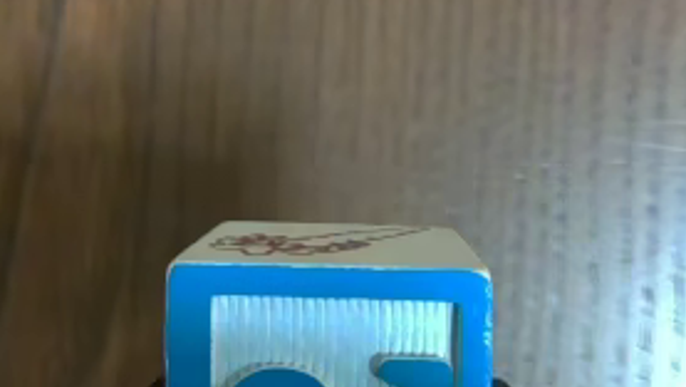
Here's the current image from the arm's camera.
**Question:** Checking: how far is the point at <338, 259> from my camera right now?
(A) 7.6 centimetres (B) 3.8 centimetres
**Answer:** A

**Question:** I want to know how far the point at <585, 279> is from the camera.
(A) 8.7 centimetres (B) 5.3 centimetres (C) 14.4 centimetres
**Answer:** C

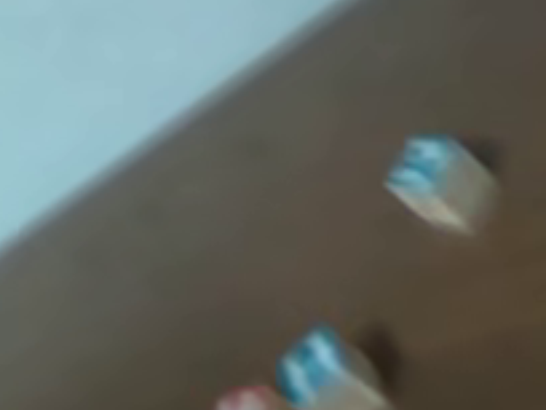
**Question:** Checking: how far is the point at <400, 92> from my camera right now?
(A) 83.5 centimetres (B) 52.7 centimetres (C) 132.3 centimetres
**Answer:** B

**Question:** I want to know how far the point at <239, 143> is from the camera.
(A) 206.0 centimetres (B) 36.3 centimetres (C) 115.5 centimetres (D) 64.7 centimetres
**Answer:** D

